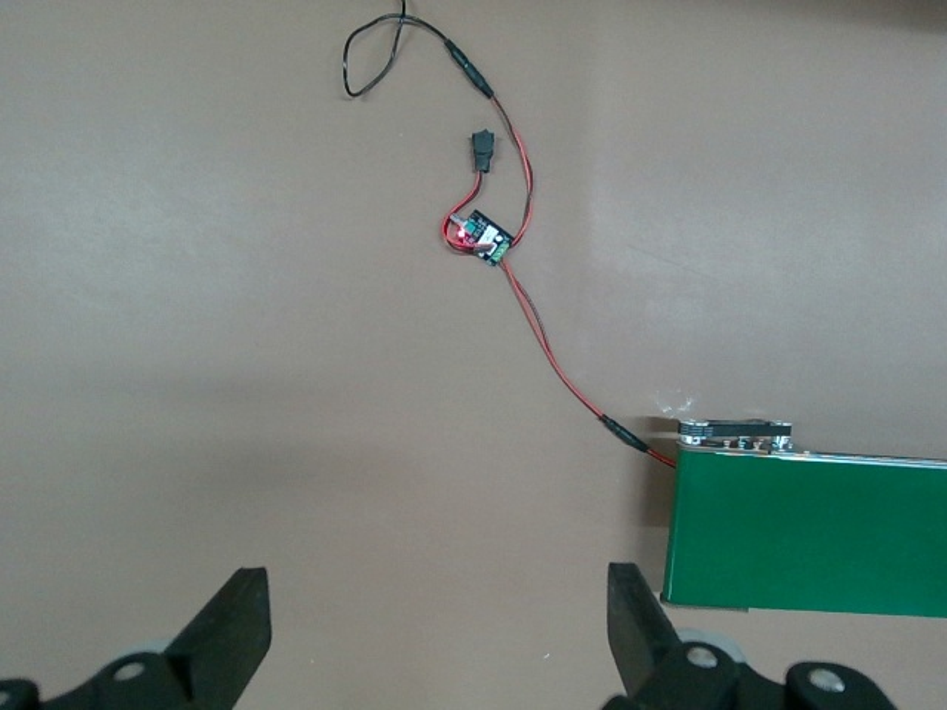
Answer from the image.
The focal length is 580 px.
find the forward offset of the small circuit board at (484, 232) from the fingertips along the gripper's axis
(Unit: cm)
around 41.8 cm
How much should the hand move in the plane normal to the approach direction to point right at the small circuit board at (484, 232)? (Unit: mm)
right: 16 mm, up: 153 mm
